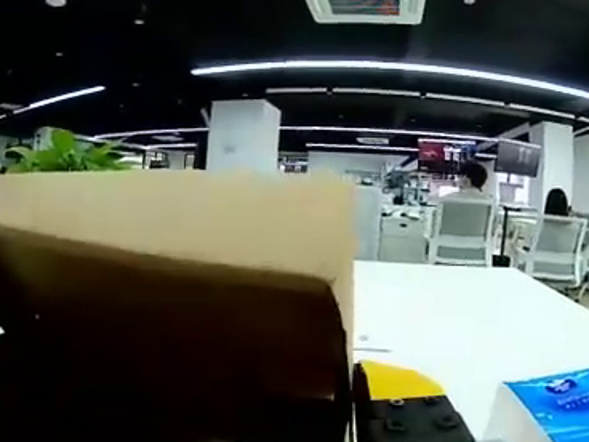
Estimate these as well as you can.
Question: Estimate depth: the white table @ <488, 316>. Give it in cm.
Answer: 54 centimeters

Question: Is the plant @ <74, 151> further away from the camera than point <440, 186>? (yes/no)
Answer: no

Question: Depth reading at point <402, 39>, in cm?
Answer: 296 centimeters

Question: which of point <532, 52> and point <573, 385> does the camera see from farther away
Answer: point <532, 52>

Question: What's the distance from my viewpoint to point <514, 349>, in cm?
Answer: 39 centimeters

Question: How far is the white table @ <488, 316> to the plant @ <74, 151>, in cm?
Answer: 92 centimeters

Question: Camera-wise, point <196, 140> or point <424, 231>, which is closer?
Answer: point <424, 231>

